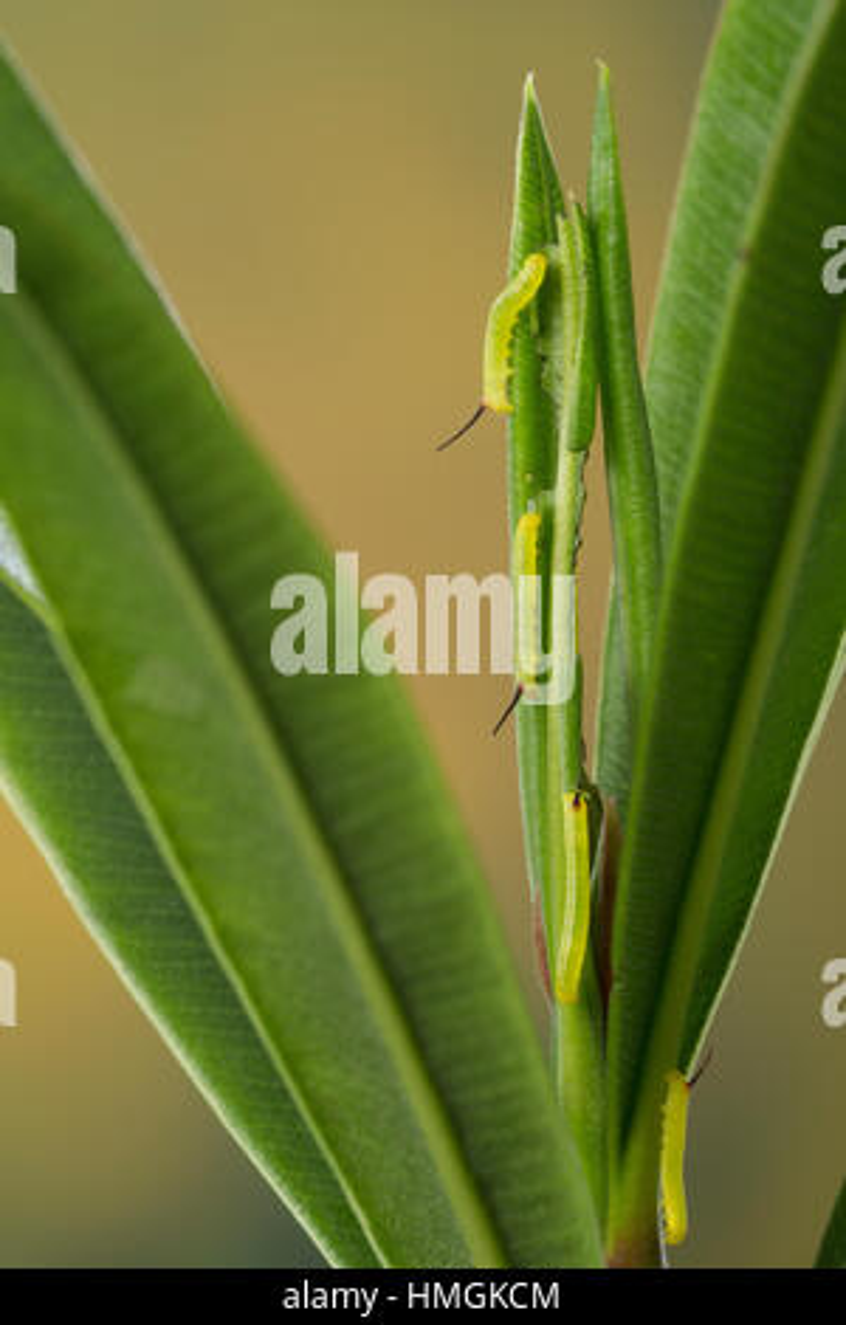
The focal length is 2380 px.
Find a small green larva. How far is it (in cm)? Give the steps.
Position in the image: (573, 897)
Endpoints: (568, 1002), (579, 793)
Span in the image = √((579 − 568)² + (1002 − 793)²) = 209 px
Physical span ≈ 1.3 cm
Distance = focal length × physical span / span in the image = 2380 × 1.3 / 209 = 14.8 cm
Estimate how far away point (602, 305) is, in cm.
15.1
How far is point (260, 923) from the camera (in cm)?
12.7
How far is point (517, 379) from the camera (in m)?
0.151
